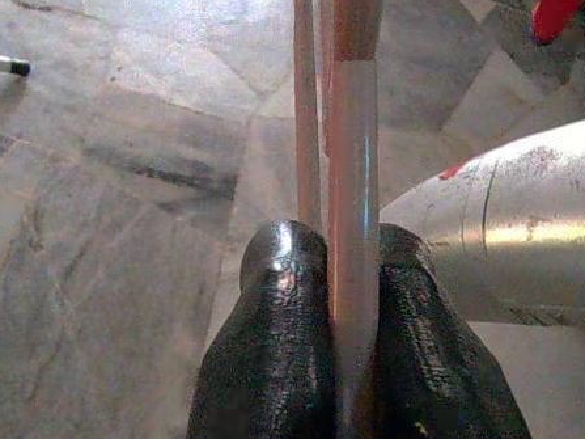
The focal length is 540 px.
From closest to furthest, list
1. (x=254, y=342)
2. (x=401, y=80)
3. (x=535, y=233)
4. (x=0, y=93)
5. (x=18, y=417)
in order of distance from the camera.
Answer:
(x=254, y=342) < (x=535, y=233) < (x=18, y=417) < (x=0, y=93) < (x=401, y=80)

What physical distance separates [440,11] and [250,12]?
440 millimetres

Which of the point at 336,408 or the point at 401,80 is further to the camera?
the point at 401,80

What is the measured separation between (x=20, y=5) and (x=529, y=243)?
1045 millimetres

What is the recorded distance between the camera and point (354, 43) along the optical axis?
6.6 cm

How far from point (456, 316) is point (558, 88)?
1.240 metres

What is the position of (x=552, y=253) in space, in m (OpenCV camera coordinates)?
(0.122, 0.016, 0.247)

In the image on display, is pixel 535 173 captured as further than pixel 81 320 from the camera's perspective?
No

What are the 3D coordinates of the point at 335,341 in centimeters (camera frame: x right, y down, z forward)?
(0.5, 1.5, 6.5)

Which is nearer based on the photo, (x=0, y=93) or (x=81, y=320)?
(x=81, y=320)

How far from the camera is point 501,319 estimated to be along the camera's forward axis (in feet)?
0.952

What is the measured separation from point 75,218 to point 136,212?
91 millimetres

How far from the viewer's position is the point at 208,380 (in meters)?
0.061

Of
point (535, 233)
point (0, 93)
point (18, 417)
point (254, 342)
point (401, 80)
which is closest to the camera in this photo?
point (254, 342)

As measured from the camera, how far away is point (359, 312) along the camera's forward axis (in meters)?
0.065

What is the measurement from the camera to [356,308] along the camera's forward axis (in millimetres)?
65

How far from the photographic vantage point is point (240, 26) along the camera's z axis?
1.058 metres

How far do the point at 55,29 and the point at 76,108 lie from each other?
0.188 metres

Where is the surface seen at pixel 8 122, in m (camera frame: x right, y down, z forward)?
(-0.467, -0.159, 0.870)

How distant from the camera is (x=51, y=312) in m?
0.741

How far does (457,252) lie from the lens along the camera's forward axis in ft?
0.925

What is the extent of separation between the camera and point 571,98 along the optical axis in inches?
44.42

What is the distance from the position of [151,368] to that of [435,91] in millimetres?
749
